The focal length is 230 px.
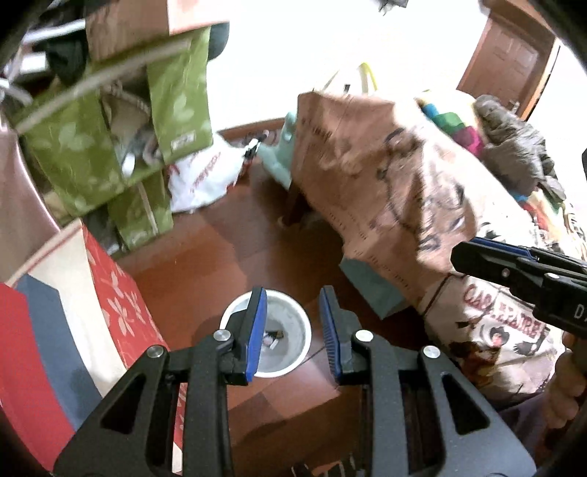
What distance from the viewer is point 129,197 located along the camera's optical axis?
0.48 metres

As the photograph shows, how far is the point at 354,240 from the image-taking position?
390mm

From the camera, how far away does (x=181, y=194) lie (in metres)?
0.69

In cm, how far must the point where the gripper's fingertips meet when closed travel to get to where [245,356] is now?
6.3

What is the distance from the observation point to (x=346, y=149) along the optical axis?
16.70 inches

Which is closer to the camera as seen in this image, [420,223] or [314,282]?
[420,223]

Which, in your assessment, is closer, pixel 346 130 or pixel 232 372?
pixel 232 372

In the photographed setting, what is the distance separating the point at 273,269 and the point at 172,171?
479 millimetres

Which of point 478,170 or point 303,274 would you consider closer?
point 478,170

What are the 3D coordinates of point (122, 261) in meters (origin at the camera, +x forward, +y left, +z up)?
(0.588, 0.572, -0.083)

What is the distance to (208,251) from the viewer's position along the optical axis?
687mm

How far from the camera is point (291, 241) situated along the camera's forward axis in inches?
30.24

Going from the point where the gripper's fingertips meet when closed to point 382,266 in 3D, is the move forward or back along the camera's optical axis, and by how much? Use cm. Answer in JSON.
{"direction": "forward", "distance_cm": 28.2}

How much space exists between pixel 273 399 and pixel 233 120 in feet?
3.66

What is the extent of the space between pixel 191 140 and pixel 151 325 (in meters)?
0.46

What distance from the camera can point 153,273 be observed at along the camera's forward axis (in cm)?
59.8

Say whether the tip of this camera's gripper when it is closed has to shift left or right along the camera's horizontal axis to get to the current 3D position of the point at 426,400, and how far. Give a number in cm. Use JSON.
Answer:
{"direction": "right", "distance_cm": 4.0}

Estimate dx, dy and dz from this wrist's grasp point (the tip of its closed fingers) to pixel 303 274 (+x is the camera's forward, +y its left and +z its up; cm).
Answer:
(57.8, -3.0, -8.4)

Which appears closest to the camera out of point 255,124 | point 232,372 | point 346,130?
point 232,372

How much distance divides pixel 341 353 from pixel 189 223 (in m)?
0.77

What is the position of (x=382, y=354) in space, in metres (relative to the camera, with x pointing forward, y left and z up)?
(0.065, -0.030, -0.040)

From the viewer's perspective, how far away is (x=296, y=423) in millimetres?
448

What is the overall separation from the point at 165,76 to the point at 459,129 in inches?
36.50

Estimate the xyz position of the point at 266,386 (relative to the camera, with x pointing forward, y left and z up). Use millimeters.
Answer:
(499, 72, -396)

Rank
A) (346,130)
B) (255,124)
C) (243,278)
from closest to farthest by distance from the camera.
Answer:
(346,130), (243,278), (255,124)

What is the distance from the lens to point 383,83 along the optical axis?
1305mm

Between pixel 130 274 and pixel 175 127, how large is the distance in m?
0.49
